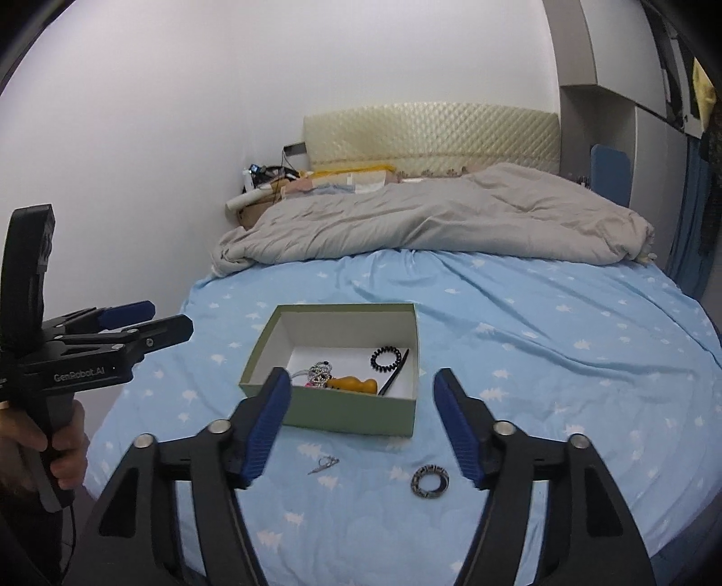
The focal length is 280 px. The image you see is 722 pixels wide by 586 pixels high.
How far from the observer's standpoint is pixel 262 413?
3.37 inches

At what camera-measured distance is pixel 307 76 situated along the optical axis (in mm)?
1427

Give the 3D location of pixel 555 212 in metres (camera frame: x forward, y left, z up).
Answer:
(0.793, -0.724, 0.328)

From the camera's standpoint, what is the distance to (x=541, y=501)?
0.230m

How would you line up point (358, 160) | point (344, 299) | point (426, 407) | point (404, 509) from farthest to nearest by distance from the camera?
1. point (358, 160)
2. point (344, 299)
3. point (426, 407)
4. point (404, 509)

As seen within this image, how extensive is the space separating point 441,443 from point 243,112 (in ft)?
7.308

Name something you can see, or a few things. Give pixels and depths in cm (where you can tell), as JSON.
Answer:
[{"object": "black coil hair tie", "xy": [386, 359]}, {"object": "patterned ring", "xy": [430, 481]}, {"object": "green open box", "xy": [348, 413], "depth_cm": 34.8}, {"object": "small silver clasp", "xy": [323, 464], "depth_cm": 34.4}]

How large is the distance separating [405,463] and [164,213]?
4.675ft

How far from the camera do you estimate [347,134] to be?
5.232 ft

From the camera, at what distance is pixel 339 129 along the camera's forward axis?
158.5cm

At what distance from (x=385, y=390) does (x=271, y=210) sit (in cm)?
109.8

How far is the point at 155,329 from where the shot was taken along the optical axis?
14.1 centimetres

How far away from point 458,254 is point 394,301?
280mm

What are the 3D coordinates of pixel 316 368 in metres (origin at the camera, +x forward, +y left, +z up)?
(0.498, 0.077, -0.122)

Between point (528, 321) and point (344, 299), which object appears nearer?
point (528, 321)

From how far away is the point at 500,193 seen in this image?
102.4 centimetres

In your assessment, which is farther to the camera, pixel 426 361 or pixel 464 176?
pixel 464 176

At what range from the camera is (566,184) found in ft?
2.885
